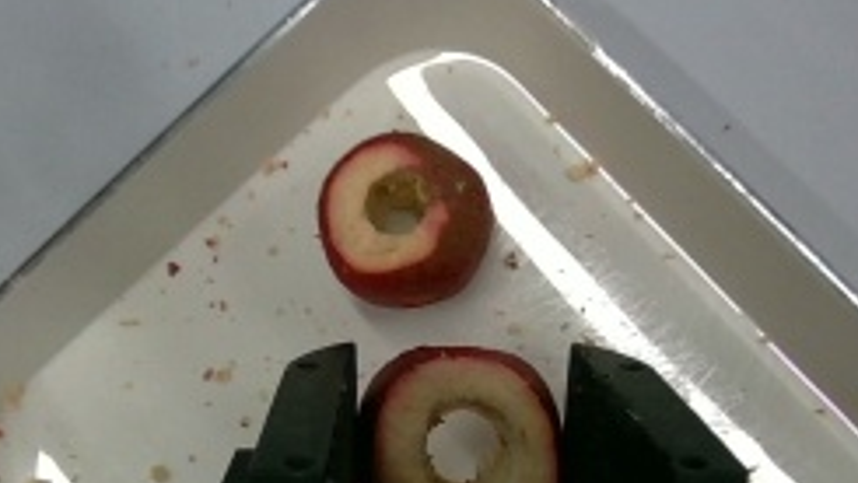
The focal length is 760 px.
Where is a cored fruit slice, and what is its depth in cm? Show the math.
Location: (523, 460)
Opposite edges: (365, 455), (555, 455)
Apparent span = 555 - 365 = 190 px
True span ≈ 2.1 cm
Distance = focal length · true span / apparent span = 760 · 2.1 / 190 = 8.4 cm
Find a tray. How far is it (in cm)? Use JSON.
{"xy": [183, 407], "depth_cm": 14.5}
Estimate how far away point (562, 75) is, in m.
0.127
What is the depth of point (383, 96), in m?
0.144
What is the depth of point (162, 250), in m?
0.150
